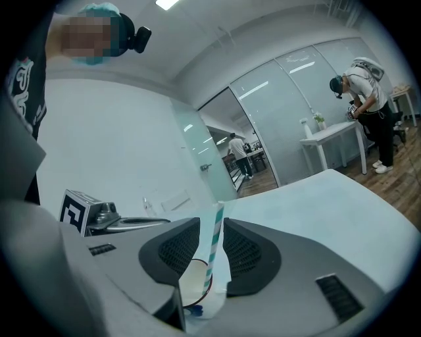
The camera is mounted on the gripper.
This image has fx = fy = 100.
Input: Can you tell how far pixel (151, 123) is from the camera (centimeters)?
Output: 106.6 centimeters
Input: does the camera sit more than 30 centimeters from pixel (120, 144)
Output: Yes
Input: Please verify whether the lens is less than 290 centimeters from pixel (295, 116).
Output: Yes
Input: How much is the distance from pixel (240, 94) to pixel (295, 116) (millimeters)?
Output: 1029 millimeters
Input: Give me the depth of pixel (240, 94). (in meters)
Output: 1.554 meters
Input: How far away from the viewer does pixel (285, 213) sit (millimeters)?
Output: 240 millimeters
